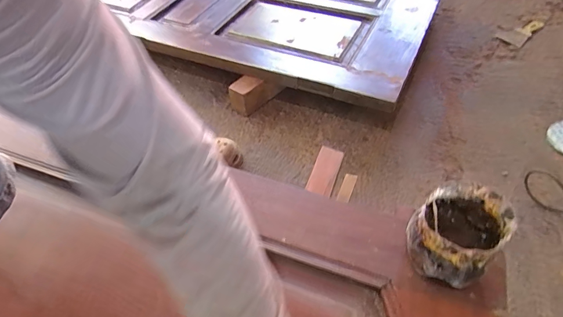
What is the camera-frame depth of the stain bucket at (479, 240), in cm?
39.7
